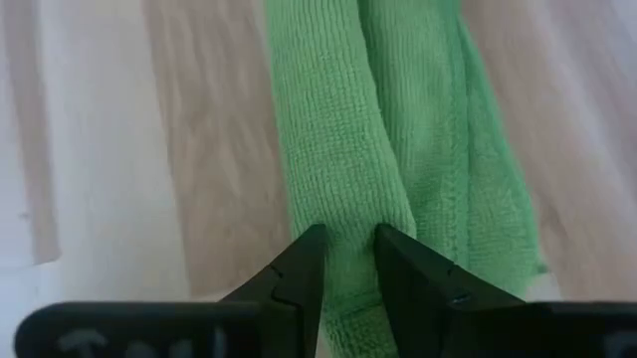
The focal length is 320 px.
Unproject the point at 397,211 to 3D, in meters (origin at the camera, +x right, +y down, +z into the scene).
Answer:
(0.026, 0.010, 0.107)

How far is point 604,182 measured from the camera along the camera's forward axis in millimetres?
129

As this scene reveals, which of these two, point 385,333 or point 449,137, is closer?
point 385,333

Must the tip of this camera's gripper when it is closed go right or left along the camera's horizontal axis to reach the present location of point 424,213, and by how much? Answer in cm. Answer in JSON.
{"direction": "right", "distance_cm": 2.8}

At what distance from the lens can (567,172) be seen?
129 millimetres

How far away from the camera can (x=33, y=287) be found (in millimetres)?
110

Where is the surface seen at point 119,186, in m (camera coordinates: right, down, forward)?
(-0.074, 0.002, 0.119)

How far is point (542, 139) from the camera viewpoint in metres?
0.13

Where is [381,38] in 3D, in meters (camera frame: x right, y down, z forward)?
(0.024, -0.055, 0.125)

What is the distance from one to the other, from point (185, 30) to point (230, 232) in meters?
0.09

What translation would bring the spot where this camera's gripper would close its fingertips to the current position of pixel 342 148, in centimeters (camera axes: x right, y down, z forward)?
(-0.3, -2.9, 0.0)

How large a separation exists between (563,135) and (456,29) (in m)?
0.06

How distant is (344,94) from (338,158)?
2.2 centimetres

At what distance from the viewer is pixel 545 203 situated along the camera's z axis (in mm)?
126

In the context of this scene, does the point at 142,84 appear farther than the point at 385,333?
Yes

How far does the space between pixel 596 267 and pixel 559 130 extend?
0.06 meters

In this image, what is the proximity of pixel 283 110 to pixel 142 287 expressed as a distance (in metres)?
0.08

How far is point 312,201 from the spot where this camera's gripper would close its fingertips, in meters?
0.02

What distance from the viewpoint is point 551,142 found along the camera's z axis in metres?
0.13

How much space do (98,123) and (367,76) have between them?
0.10m

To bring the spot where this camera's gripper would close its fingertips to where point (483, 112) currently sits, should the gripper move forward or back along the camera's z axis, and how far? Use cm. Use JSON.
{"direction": "forward", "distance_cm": 2.1}

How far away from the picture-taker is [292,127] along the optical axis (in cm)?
11.6

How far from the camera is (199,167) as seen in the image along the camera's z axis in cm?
12.2

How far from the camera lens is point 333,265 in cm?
10.5
